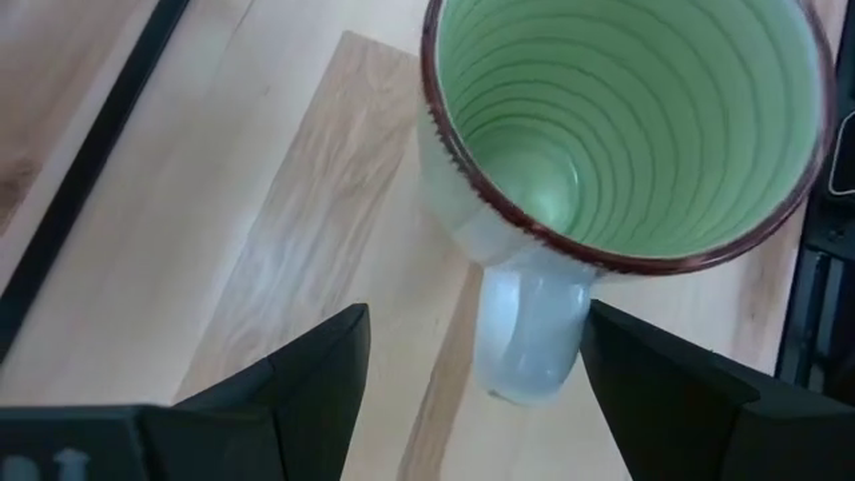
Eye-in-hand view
Left/right offset of the pale handle with respect to the end effector? Reply in plain English. Answer: The TCP must translate sideways to align with the pale handle, by 0.6 inches right.
